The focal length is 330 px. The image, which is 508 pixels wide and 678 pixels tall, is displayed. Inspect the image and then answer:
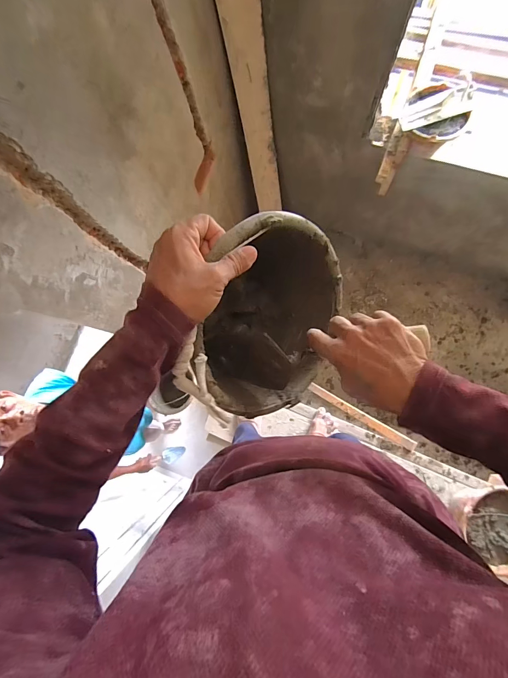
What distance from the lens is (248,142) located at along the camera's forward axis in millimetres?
1632

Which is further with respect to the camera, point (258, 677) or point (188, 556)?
point (188, 556)

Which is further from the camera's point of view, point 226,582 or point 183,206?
point 183,206

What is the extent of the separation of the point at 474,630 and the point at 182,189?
1.412 metres

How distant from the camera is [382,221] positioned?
2.055 meters

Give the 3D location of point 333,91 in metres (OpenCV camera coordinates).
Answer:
(0.313, -0.978, 1.310)

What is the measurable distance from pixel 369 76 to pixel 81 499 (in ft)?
4.948

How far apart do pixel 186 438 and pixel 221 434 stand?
1.138 m

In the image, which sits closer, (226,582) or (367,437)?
(226,582)

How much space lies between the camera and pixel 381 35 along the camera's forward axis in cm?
104.7

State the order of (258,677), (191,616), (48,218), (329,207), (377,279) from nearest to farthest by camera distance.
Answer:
(258,677) < (191,616) < (48,218) < (329,207) < (377,279)

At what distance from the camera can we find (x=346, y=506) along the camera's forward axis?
269mm

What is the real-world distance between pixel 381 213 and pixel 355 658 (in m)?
2.176

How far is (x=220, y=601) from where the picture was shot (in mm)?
183

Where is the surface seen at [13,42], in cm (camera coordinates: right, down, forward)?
(-41.6, -51.3, 57.4)

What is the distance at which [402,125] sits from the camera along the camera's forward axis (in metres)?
1.298

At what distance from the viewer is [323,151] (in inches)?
65.22

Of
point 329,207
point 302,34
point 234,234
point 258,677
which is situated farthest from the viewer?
point 329,207

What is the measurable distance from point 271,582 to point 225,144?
66.83 inches

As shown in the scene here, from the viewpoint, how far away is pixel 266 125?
5.085ft

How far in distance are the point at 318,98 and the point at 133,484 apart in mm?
1969

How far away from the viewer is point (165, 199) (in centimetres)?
121.6

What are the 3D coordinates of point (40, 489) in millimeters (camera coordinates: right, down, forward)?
(-164, 116, 255)
